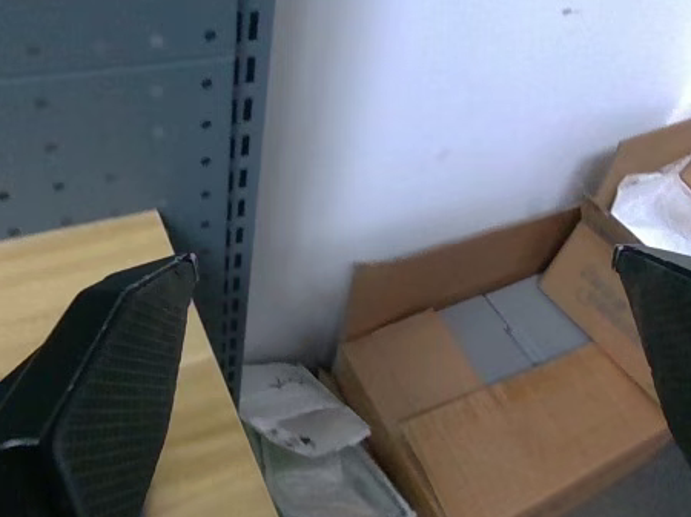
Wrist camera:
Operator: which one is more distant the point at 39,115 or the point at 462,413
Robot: The point at 462,413 sits farther back.
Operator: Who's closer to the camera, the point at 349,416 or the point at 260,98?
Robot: The point at 260,98 is nearer the lens.
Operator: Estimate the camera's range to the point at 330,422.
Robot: 80.9 cm from the camera.
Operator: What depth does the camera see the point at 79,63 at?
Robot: 30.9 cm or so.
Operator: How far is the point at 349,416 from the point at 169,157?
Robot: roughly 52.8 cm
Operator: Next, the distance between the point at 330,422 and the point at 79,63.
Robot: ~60.4 cm
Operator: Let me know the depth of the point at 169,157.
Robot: It's about 39.2 cm away.
